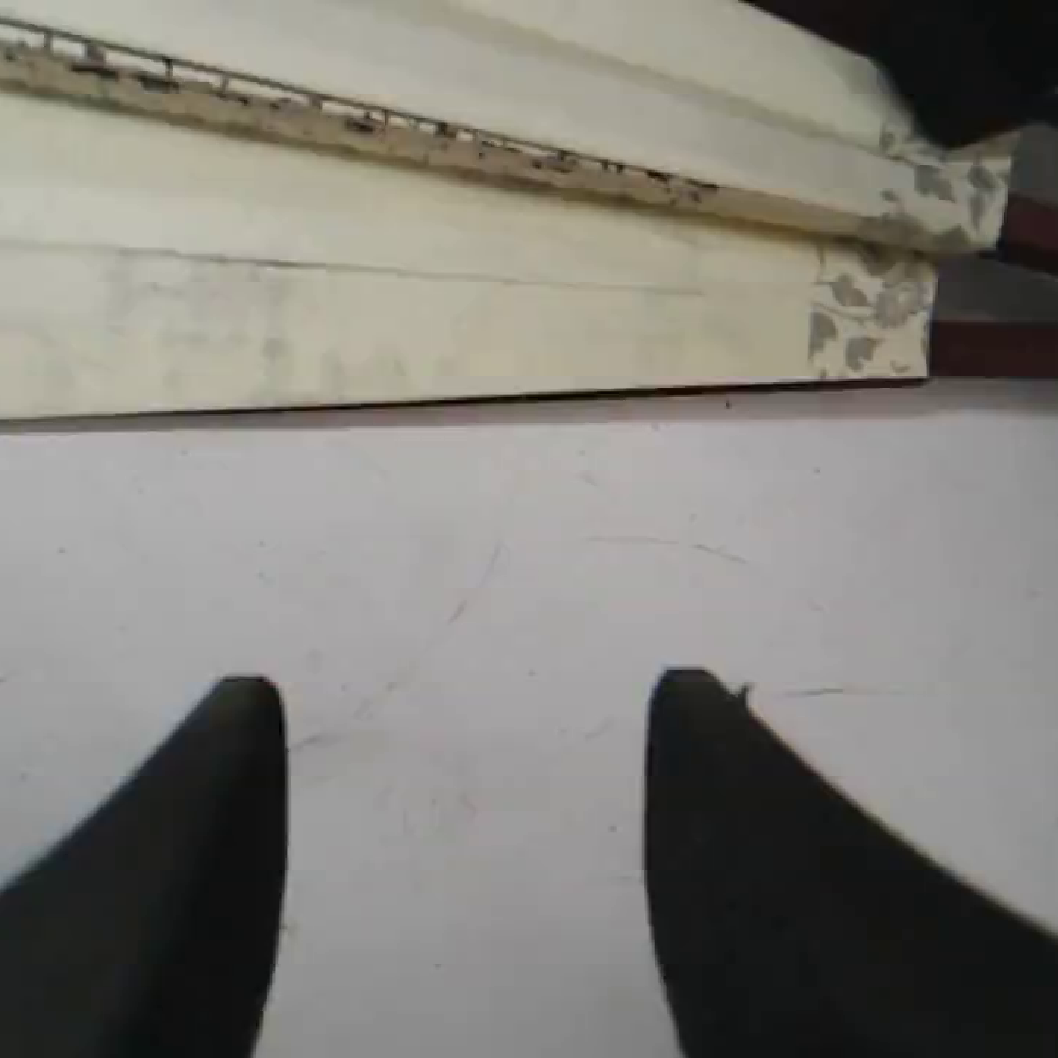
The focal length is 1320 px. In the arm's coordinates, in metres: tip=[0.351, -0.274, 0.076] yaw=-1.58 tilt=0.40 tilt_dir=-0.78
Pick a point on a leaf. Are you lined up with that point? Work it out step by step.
Leaf: at (319, 325)
Spot straight below the gripper: (283, 592)
Offset right in the picture ≈ 0.007 m
Offset up in the picture ≈ 0.044 m
Picture right, in the arm's axes = (cos(yaw), sin(yaw)) = (cos(-1.58), sin(-1.58)) = (-0.009, -1.000)
Picture up, in the arm's axes = (-sin(yaw), cos(yaw)) = (1.000, -0.009)
Move = offset right * picture right + offset up * picture up = 0.007 * (-0.009, -1.000) + 0.044 * (1.000, -0.009) = (0.044, -0.007) m
Goal = tip + move = (0.351, -0.274) + (0.044, -0.007) = (0.395, -0.281) m
Length of the move = sqrt(0.044^2 + (-0.007)^2) = 0.045 m
Lined up (within 0.02 m)? 0.045 >= 0.02, so no
